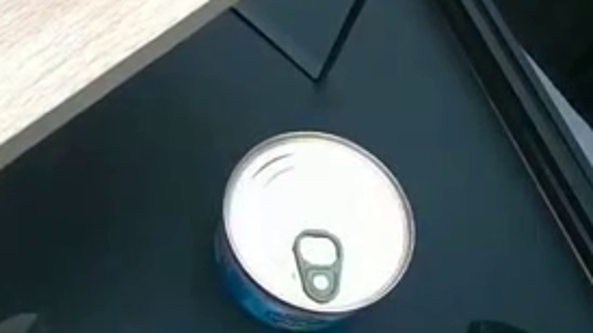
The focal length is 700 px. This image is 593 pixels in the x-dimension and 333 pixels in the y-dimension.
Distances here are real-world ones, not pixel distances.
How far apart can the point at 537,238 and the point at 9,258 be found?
0.887 feet

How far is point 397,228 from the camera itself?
0.32m

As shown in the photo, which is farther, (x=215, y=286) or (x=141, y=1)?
(x=215, y=286)

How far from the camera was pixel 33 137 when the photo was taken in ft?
0.60

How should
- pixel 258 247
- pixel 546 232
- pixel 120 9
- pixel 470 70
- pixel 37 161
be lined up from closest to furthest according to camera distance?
pixel 120 9 → pixel 258 247 → pixel 37 161 → pixel 546 232 → pixel 470 70

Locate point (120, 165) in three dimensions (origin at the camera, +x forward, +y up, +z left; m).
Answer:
(0.342, 0.001, 0.088)

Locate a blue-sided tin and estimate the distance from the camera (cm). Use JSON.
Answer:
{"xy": [317, 236], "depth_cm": 30.7}

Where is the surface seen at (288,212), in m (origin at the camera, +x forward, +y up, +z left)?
(0.307, -0.021, 0.004)

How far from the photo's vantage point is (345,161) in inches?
12.78

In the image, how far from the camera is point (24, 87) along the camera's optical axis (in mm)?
183

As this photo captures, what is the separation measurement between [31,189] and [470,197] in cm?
22.8

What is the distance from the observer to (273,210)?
305 millimetres

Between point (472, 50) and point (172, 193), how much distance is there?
0.20 meters

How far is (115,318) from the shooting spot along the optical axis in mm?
304

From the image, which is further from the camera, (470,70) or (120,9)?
(470,70)

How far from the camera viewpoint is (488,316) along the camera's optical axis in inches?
14.10

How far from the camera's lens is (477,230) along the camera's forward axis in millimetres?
380

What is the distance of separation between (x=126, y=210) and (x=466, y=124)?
19.8 cm
